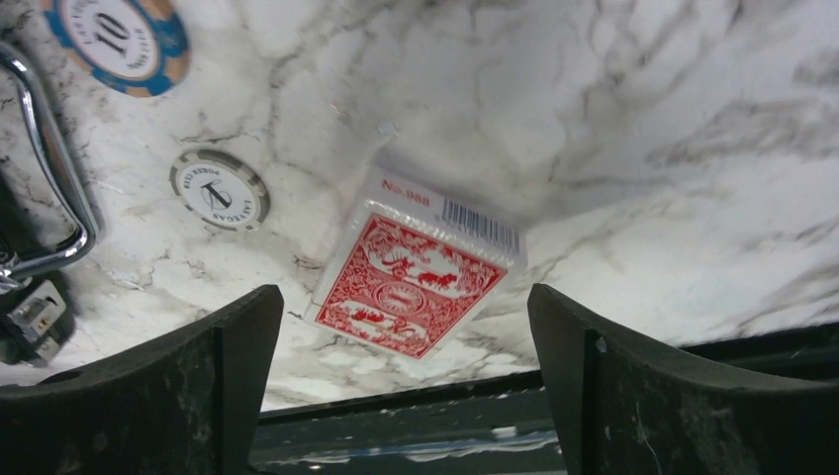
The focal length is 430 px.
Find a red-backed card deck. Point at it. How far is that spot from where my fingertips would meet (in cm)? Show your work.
Where the fingertips would meet: at (406, 294), depth ≈ 14.9 cm
Red-backed card deck: at (426, 254), depth ≈ 16.0 cm
Ahead = object depth - fingertip depth = 16.0 - 14.9 = 1.1 cm
Right of the fingertips ≈ 0.7 cm
Down from the fingertips ≈ -1.3 cm
Distance = sqrt(ahead^2 + right^2 + down^2) = sqrt(1.1^2 + 0.7^2 + (-1.3)^2) = 1.8 cm
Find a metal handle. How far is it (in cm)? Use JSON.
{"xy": [50, 257], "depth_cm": 19.4}
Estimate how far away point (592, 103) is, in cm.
13.0
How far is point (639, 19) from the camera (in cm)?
11.2
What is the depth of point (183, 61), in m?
0.14
